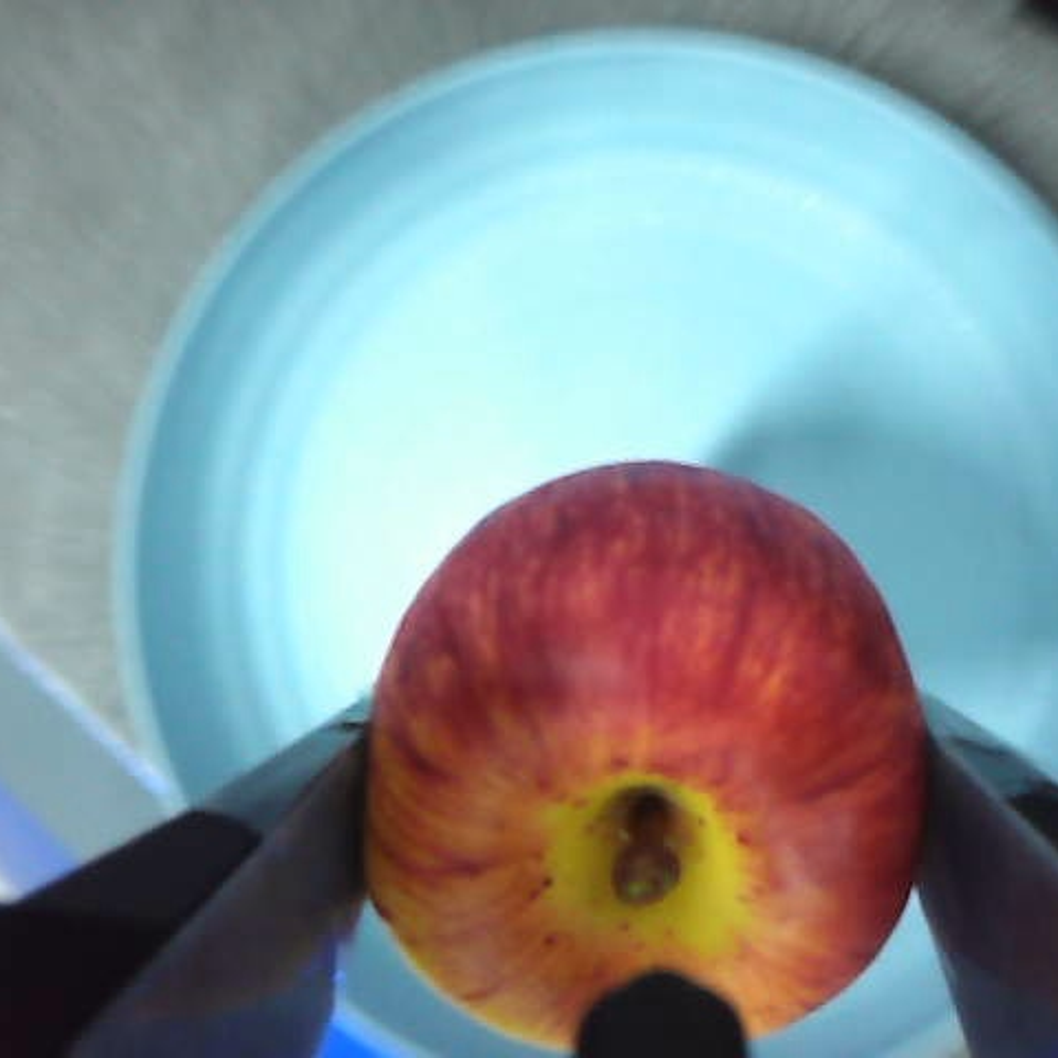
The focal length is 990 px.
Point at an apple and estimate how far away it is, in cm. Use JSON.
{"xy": [651, 759], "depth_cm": 9.1}
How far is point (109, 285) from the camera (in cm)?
24.0
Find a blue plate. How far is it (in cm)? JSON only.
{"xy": [600, 247], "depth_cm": 20.9}
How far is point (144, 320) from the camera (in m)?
0.238
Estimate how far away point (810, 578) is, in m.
0.096
